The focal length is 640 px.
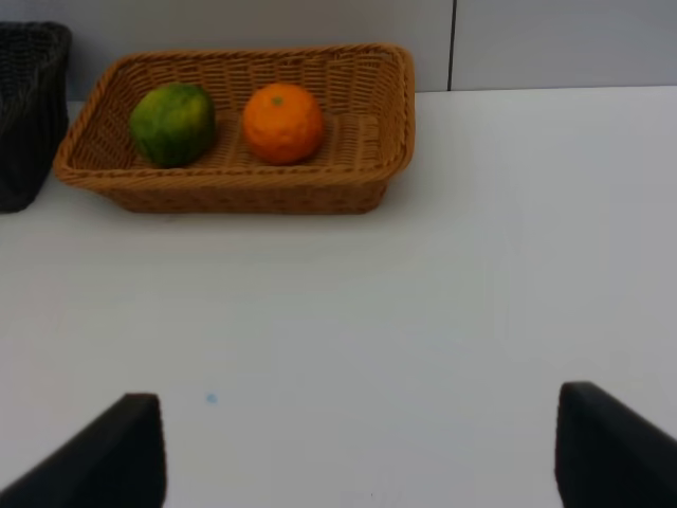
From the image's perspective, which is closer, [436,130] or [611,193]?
[611,193]

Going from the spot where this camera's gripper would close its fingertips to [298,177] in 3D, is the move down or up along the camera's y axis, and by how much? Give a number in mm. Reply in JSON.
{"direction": "up", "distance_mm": 93}

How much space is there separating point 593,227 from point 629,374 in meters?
0.141

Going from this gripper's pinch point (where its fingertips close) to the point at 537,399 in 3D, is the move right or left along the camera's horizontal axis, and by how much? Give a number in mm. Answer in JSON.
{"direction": "right", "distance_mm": 125}

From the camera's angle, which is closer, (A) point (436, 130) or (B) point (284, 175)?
(B) point (284, 175)

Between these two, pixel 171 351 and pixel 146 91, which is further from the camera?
pixel 146 91

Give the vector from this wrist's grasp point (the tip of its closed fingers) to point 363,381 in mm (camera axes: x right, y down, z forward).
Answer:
(13, 53, 313)

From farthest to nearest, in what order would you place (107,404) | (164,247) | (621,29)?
(621,29)
(164,247)
(107,404)

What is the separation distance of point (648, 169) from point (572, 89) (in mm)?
138

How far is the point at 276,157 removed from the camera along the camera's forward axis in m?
0.564

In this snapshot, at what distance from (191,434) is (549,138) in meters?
0.416

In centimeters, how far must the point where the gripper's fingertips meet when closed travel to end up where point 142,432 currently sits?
3.9

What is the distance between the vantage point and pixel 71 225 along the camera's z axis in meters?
0.565

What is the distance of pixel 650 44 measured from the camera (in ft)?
2.030

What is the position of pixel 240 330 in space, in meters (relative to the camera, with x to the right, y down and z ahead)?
(-0.071, 0.053, 0.471)

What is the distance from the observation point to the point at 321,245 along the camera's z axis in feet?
1.729

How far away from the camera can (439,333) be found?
1.495ft

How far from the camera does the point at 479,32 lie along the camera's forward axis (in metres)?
0.622

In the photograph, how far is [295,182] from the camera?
490mm

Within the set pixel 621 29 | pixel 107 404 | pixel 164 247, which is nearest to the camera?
pixel 107 404

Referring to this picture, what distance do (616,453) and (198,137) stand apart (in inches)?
20.67

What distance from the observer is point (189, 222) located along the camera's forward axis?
0.557m

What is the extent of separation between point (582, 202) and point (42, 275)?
1.477 feet

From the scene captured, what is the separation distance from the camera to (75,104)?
2.290 ft

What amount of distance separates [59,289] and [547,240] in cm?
39.1

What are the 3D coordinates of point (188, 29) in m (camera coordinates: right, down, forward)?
(-0.147, -0.228, 0.639)

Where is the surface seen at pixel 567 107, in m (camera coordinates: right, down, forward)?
(0.228, -0.149, 0.635)
